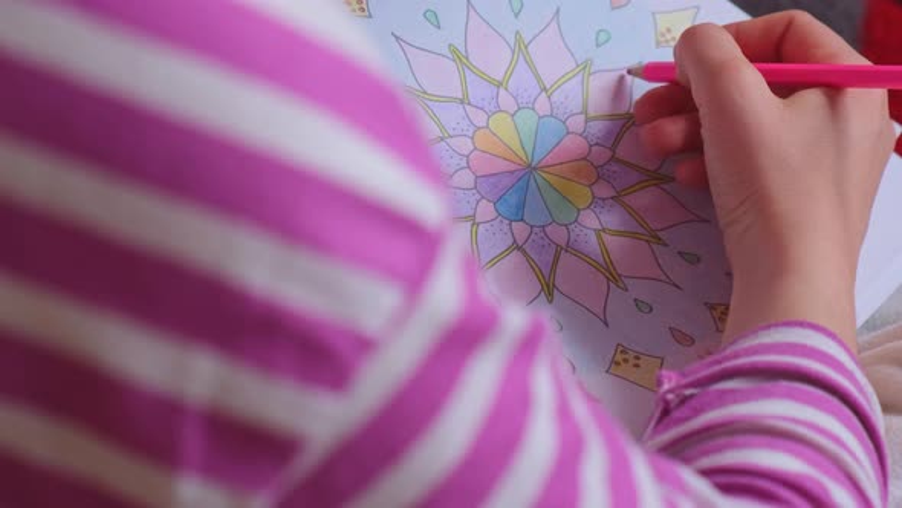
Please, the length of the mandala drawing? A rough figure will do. about 110 millimeters
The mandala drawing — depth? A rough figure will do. about 575 millimeters
